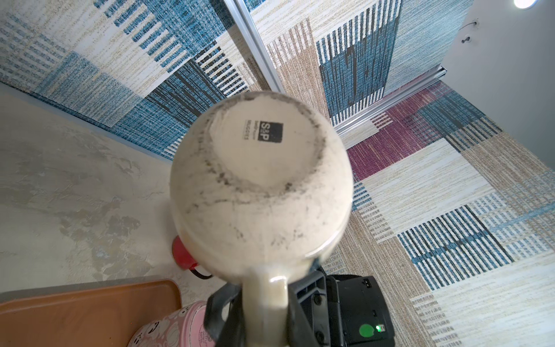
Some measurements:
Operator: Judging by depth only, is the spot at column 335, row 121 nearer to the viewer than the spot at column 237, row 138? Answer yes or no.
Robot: no
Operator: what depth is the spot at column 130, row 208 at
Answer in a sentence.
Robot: The range from the camera to the spot at column 130, row 208 is 15.9 inches.
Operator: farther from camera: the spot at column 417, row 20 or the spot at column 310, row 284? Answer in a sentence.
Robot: Between the spot at column 310, row 284 and the spot at column 417, row 20, the one that lies farther from the camera is the spot at column 417, row 20.
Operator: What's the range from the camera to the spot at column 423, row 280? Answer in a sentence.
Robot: The estimated depth of the spot at column 423, row 280 from the camera is 23.0 inches.
